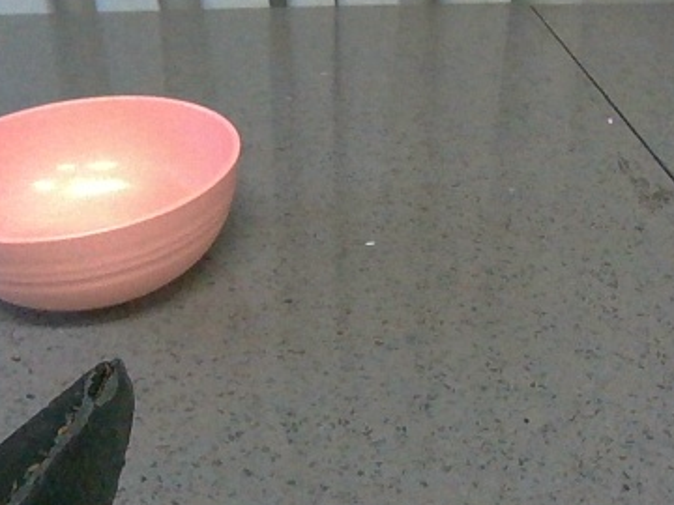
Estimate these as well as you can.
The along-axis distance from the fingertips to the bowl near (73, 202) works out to 0.244 m.
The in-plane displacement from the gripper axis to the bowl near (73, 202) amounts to 0.146 m left and 0.112 m down.
